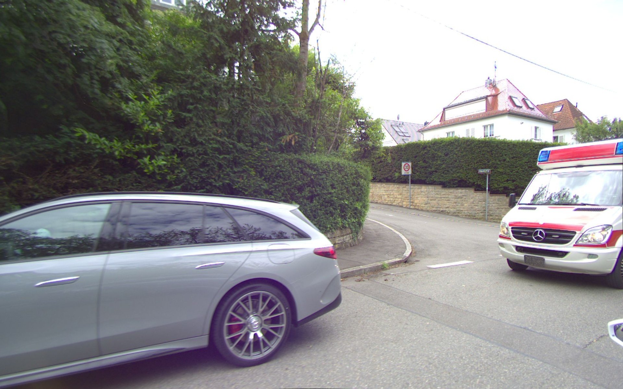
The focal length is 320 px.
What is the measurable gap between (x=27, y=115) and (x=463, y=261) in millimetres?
10878

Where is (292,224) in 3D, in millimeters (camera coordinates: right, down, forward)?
(-227, 275, 3343)

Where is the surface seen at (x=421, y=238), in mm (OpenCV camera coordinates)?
(3692, 1373, 10906)

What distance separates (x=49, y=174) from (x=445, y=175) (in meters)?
19.2

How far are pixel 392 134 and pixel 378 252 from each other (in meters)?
44.6

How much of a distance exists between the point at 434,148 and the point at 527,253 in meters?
15.1

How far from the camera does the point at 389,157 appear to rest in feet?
77.9

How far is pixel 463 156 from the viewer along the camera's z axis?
19.0m

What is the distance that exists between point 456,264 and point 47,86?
8.75 metres

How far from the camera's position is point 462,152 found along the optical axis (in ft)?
62.4

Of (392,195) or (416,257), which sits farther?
(392,195)

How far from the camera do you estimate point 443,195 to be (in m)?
20.3

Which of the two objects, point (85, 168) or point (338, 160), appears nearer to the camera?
point (85, 168)

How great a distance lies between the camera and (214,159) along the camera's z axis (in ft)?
20.0

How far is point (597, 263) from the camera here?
17.7ft

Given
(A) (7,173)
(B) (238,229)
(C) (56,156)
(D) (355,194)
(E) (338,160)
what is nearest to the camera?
(B) (238,229)

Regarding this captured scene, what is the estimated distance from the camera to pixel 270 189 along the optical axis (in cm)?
673

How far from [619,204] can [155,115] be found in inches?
332

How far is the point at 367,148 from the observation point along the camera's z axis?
10.5 metres

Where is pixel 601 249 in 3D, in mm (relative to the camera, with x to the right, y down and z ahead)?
(4828, 843, 5368)

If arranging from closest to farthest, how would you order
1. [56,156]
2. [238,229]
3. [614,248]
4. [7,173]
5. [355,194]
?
[238,229] → [56,156] → [614,248] → [7,173] → [355,194]

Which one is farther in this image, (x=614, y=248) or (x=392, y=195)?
(x=392, y=195)

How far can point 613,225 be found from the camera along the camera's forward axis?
5.53 meters
